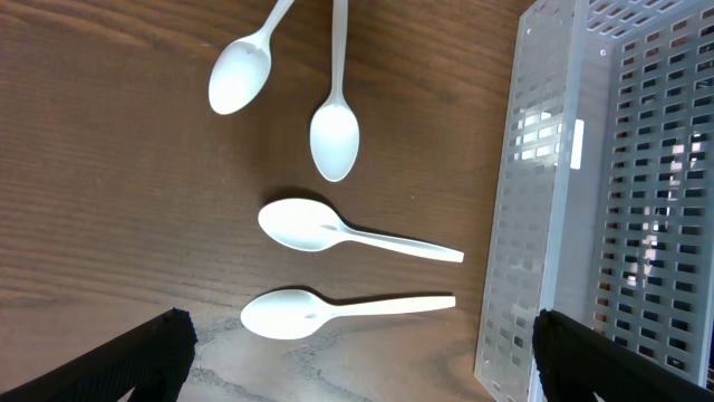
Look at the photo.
more distant of the spot at pixel (552, 318) / the spot at pixel (354, 29)	spot at pixel (354, 29)
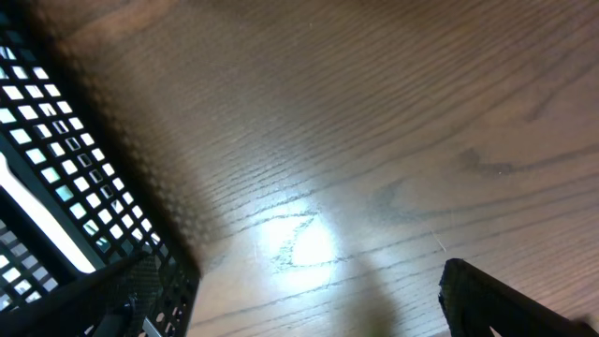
more distant of the spot at pixel (243, 101) / the spot at pixel (77, 272)	spot at pixel (77, 272)
